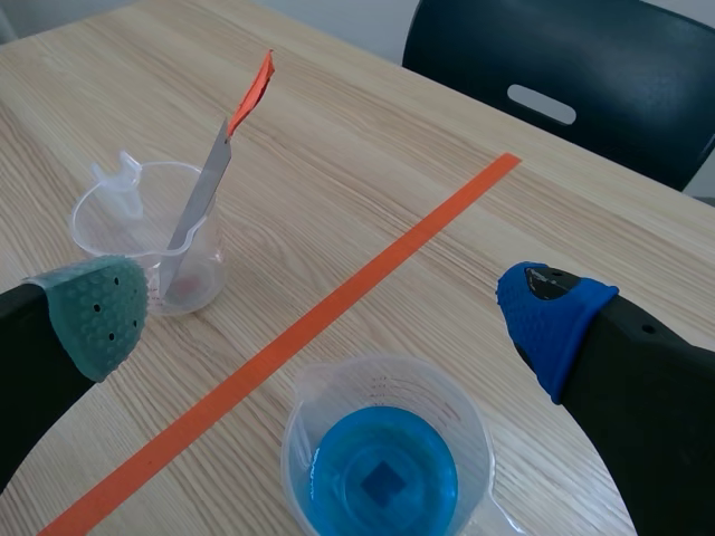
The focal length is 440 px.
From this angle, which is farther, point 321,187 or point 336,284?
point 321,187

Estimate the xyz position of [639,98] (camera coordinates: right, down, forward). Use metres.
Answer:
(0.340, -0.206, 0.533)

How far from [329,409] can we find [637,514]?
0.18 m

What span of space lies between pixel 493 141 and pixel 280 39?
354 millimetres

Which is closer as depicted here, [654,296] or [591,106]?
[654,296]

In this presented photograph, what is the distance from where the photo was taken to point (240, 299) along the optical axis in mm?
352

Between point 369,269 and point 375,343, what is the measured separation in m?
0.07

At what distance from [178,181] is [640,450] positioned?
1.069ft

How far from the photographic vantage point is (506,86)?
640mm

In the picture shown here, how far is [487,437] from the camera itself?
0.667 feet

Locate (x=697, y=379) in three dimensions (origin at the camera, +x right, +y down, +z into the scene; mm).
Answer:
(48, 16, 62)

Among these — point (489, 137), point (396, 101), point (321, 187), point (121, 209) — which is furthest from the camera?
point (396, 101)

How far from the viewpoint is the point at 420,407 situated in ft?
0.81

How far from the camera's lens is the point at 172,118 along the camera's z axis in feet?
1.66

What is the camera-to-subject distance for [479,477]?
0.20 meters

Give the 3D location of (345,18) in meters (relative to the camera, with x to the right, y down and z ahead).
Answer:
(-0.044, -0.584, 1.023)

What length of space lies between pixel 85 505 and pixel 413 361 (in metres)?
0.22

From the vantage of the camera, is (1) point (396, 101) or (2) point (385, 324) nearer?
(2) point (385, 324)

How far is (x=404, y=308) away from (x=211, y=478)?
178 millimetres

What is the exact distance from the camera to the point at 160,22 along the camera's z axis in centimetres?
65.7

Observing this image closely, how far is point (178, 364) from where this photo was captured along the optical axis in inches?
12.43

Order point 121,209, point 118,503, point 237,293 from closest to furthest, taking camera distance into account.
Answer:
point 118,503 → point 121,209 → point 237,293

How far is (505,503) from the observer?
0.26m
